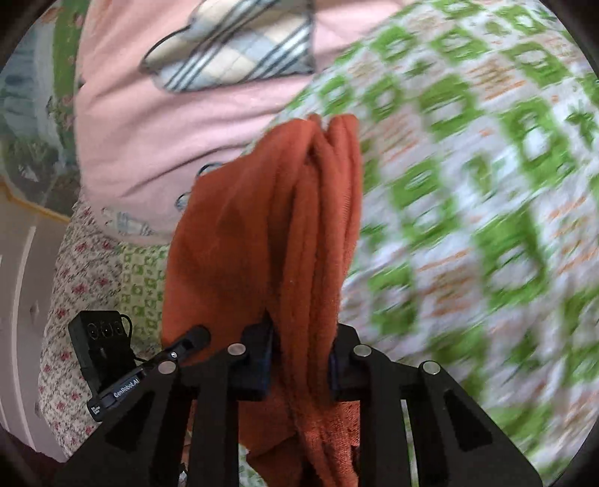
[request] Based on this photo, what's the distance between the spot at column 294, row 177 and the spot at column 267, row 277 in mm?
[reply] 45 millimetres
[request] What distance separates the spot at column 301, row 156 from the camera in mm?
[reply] 103 millimetres
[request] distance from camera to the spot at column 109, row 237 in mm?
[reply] 622 millimetres
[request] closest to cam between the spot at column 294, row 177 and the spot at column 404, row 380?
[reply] the spot at column 404, row 380
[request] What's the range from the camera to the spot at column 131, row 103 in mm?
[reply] 186 millimetres
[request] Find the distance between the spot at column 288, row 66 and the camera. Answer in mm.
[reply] 181 millimetres
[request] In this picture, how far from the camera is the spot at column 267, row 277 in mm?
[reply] 97 millimetres
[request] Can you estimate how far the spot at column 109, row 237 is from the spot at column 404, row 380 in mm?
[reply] 913 millimetres
